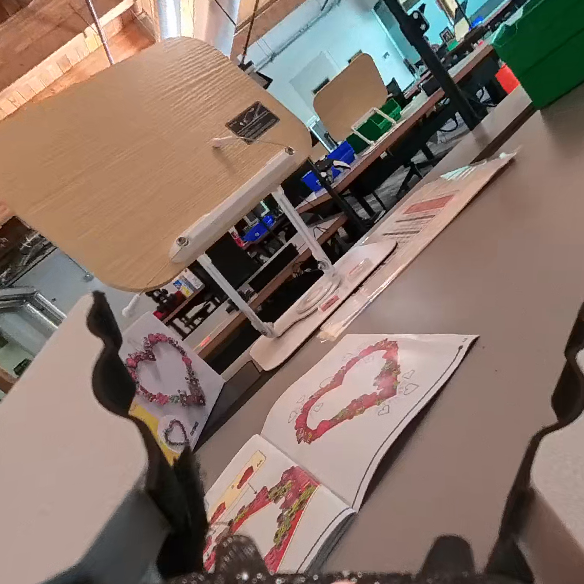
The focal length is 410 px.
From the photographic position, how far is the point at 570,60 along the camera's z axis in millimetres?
463

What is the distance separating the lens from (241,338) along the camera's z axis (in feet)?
5.948

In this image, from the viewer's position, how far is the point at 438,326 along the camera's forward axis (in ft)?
0.933

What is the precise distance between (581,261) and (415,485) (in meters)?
0.160

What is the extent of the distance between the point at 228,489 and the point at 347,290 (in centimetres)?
25.8

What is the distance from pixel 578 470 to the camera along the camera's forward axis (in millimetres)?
63

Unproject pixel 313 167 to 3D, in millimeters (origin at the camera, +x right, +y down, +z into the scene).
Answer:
(99, -499, 1731)

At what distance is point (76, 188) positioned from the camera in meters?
0.468

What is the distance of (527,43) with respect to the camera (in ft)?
1.545

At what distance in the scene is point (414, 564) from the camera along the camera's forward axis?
15.3cm

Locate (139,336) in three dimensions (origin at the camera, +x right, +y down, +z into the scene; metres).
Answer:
(-0.176, 0.056, 0.513)

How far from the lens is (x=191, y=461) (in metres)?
0.102

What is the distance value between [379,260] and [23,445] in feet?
1.451

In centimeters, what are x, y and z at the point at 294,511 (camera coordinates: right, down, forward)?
(0.2, 12.8, 23.1)

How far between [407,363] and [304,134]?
16.21 inches

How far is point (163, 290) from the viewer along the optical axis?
422.4 centimetres
